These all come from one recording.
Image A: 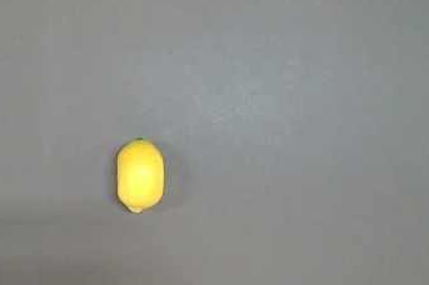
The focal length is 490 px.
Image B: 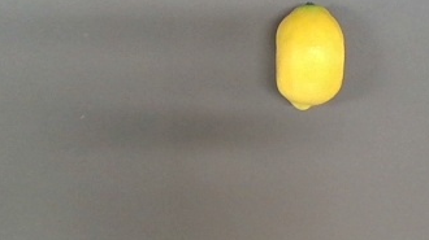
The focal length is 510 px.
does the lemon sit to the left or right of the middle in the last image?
right
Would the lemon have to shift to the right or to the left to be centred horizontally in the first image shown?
right
